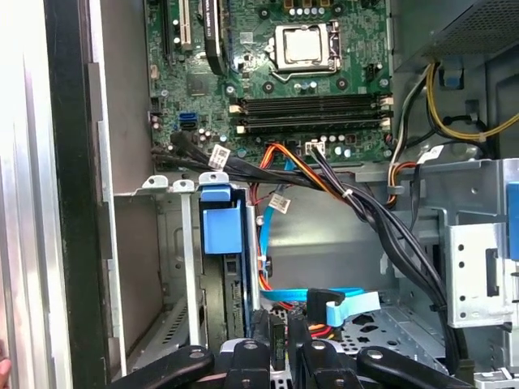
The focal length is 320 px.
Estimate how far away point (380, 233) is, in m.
0.247
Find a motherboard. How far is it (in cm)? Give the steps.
Location: (249, 74)
Opposite edges: (149, 82), (390, 82)
Size in pixels = 390 − 149 = 241 px
Real size ≈ 24.6 cm
Depth = focal length × real size ÷ size in pixels = 320 × 24.6 ÷ 241 = 32.7 cm
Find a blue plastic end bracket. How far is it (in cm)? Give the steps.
Location: (222, 223)
Opposite edges: (222, 209), (223, 252)
Size in pixels = √((223 − 222)² + (252 − 209)²) = 43 px
Real size ≈ 2.6 cm
Depth = focal length × real size ÷ size in pixels = 320 × 2.6 ÷ 43 = 19.3 cm
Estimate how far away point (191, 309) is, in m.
0.193
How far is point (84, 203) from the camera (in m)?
0.170
